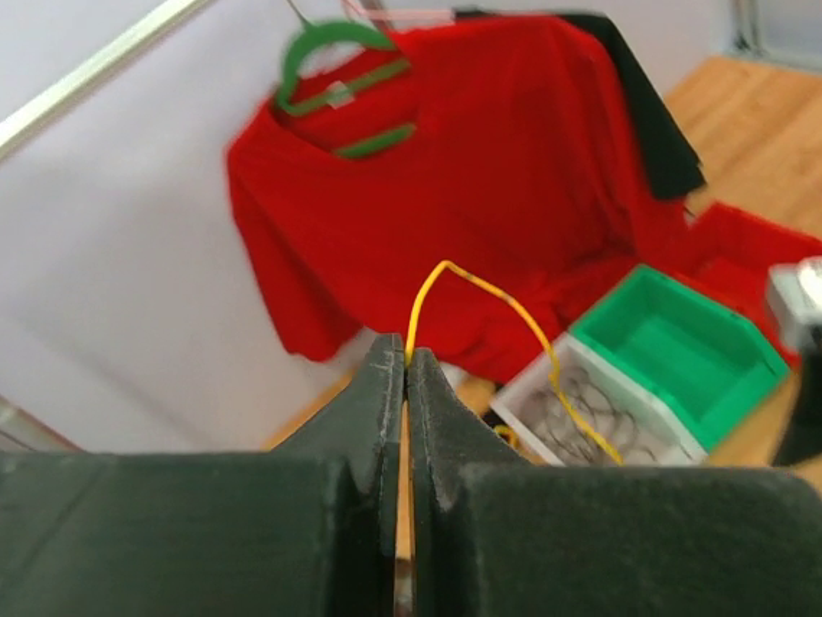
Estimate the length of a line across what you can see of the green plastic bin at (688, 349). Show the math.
True size: about 18.5 cm
Edges: (615, 288), (753, 408)
Apparent size = sqrt((753 - 615)^2 + (408 - 288)^2) = 183 px
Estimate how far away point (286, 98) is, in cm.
60.6
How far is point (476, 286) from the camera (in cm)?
79.4
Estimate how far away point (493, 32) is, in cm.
50.6
